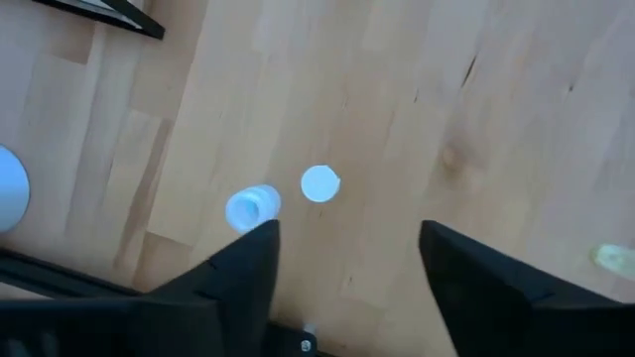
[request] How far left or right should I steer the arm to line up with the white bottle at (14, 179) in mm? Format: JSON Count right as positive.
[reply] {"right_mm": -294}
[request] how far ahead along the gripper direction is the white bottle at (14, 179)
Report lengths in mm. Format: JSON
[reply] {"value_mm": 180}
